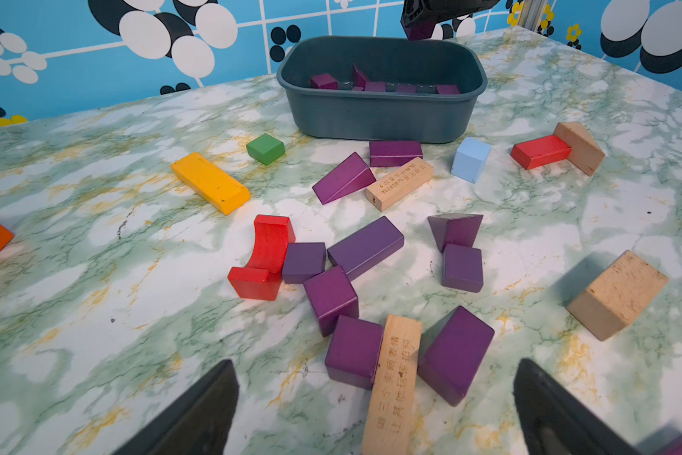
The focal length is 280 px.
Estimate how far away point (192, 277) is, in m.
0.23
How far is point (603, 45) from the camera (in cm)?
59.4
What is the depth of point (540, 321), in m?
0.21
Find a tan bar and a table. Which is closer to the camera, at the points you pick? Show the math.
Tan bar: pixel (393, 392), depth ≈ 17.0 cm
Table: pixel (82, 326), depth ≈ 20.5 cm
Depths: 17.0 < 20.5
Answer: tan bar
